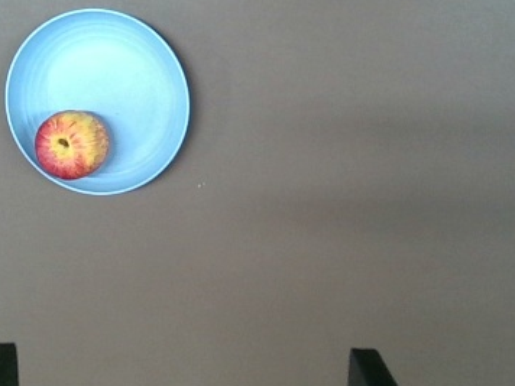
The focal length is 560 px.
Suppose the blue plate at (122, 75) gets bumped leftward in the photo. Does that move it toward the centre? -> no
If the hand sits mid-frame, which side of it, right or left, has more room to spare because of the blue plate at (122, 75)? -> right
